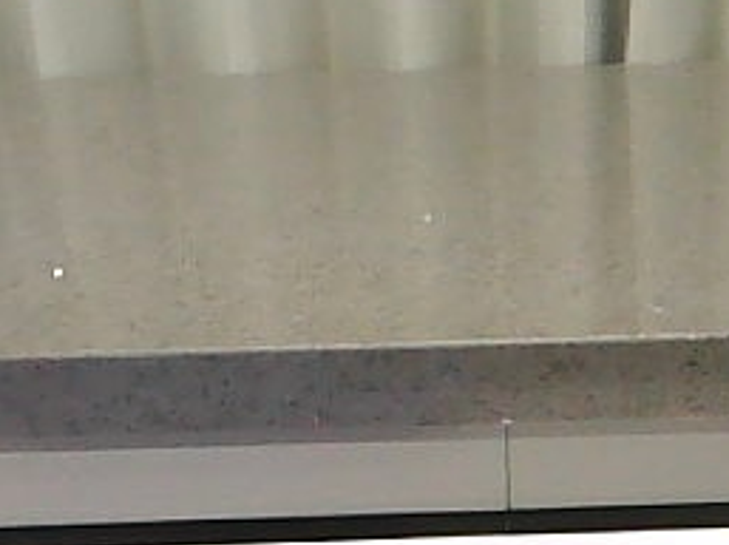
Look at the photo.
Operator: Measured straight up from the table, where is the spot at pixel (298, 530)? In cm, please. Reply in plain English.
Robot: Its height is 0.0 centimetres.
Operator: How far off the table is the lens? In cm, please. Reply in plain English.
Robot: The camera is at 26.1 centimetres.
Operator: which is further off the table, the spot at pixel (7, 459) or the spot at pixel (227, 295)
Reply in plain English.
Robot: It's the spot at pixel (227, 295).
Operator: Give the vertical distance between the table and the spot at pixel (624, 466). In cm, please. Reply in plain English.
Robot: Its height is 2.9 centimetres.
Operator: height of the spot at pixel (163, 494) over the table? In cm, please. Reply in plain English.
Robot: It's 2.3 centimetres up.
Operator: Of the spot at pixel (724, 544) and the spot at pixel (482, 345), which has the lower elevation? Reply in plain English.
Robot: The spot at pixel (724, 544) is lower.
